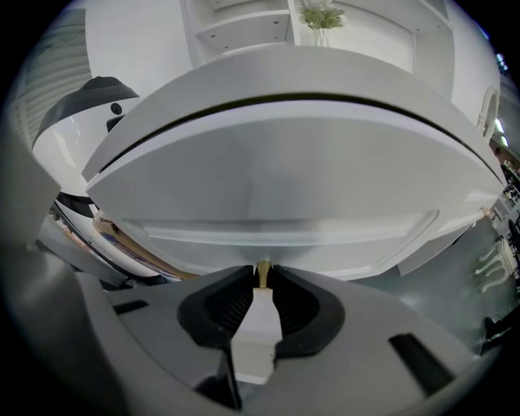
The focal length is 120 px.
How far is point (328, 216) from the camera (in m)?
0.060
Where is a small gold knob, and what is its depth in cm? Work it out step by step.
Pixel: (263, 275)
Endpoints: (264, 260), (264, 288)
Size in the image = 288 - 260 = 28 px
True size: about 2.1 cm
Distance = focal length * true size / size in the image = 120 * 2.1 / 28 = 9.0 cm
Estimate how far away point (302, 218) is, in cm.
6.4
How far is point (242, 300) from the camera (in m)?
0.067
